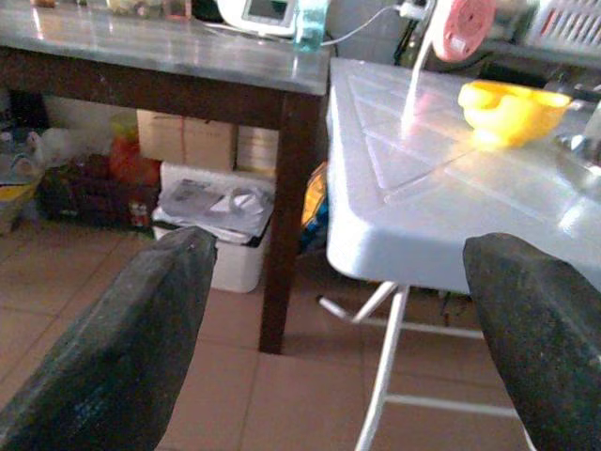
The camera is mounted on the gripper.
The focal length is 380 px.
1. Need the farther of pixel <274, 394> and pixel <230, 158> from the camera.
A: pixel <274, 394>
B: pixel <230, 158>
B
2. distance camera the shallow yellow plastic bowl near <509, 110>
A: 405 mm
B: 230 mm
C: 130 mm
A
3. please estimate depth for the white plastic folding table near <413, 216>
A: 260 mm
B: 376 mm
A
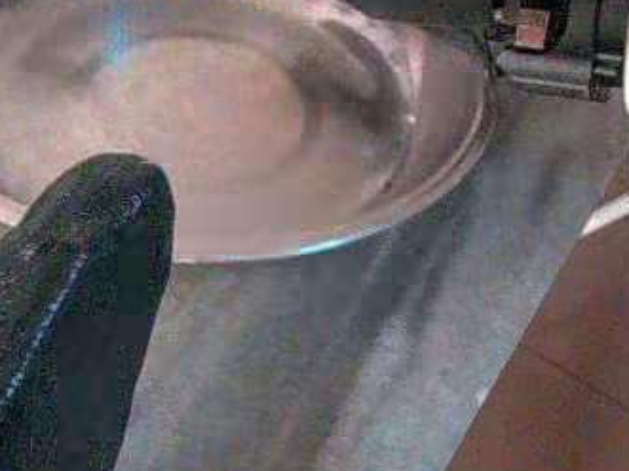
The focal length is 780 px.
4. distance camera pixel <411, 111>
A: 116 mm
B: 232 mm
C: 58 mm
B
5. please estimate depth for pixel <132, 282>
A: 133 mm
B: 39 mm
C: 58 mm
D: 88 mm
D
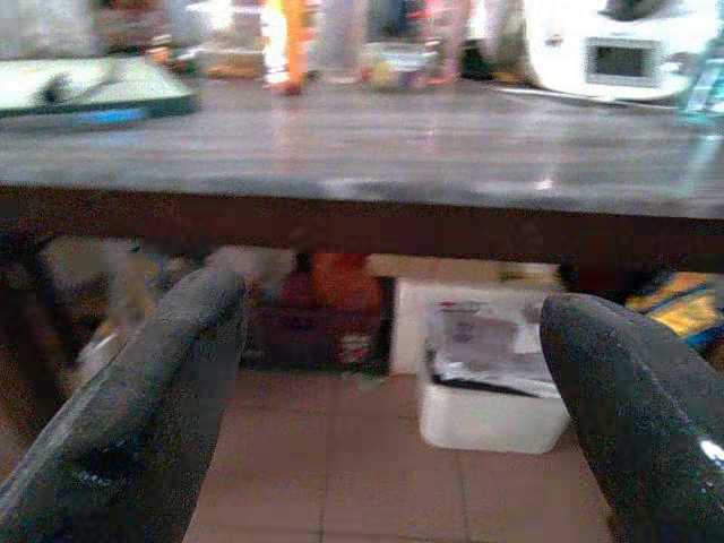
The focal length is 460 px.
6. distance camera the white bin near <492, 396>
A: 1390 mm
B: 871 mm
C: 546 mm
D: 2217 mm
B
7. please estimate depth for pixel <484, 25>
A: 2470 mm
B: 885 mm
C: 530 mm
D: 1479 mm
B
